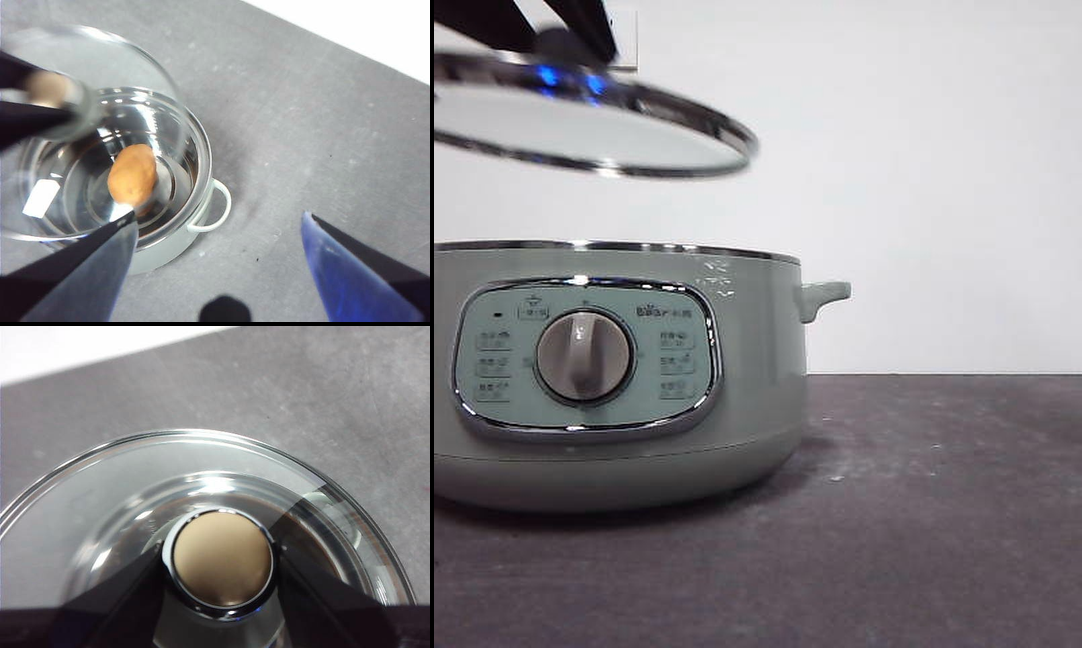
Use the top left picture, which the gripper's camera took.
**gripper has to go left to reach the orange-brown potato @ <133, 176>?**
yes

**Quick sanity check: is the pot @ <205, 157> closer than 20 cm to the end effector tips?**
no

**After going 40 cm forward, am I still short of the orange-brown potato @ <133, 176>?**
no

